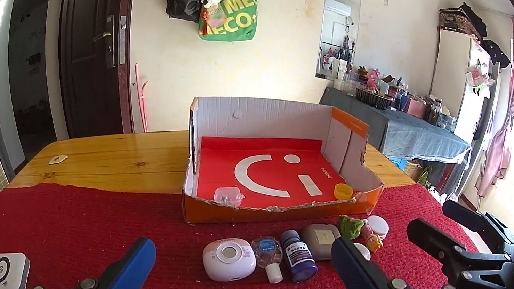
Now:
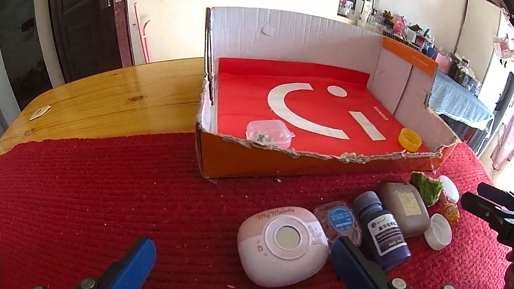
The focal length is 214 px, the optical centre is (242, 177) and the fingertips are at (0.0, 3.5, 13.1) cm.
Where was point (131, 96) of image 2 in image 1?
[135, 162]
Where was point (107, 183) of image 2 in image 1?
[124, 222]
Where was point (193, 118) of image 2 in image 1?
[181, 185]
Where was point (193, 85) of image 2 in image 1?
[183, 156]
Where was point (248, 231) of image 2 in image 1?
[207, 249]
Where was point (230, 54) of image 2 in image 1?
[209, 133]
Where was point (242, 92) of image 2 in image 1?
[217, 164]
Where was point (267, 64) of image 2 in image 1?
[237, 141]
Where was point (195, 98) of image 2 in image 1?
[184, 168]
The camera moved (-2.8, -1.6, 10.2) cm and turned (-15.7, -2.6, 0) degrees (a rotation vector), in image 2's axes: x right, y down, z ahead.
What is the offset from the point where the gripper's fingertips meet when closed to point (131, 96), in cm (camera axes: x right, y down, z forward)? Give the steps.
Same point in image 1: (135, 162)
Lens distortion: too large to triangulate
Estimated depth ≈ 26.9 cm
Right of the camera ≈ -16.5 cm
Down from the camera ≈ -11.9 cm
Offset = (right, down, depth) - fingertips = (-16.5, -11.9, 26.9) - (0.0, 3.5, 13.1) = (-16.5, -15.4, 13.8) cm
Between the fingers? no
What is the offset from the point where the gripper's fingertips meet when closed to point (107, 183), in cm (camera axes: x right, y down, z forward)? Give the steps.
Same point in image 1: (124, 222)
Lens distortion: large, but it mostly cancels out here
With the camera's turn undone = (124, 222) rotated by (15.7, 2.6, 0) degrees = (138, 162)
Disparity in x = 138 - 107 = 31 px
Pixels from centre = 138 - 242 = -104 px
Depth = (focal length × move right - pixels from centre × move ahead) / disparity = (214 × (-2.8) - (-104) × 10.2) / 31 = (-599.2 - (-1060.8)) / 31 = 461.6 / 31 = 14.9 cm
Right of the camera ≈ -11.0 cm
Down from the camera ≈ 0.5 cm
Offset = (right, down, depth) - fingertips = (-11.0, 0.5, 14.9) - (0.0, 3.5, 13.1) = (-11.0, -3.0, 1.8) cm
Between the fingers? no
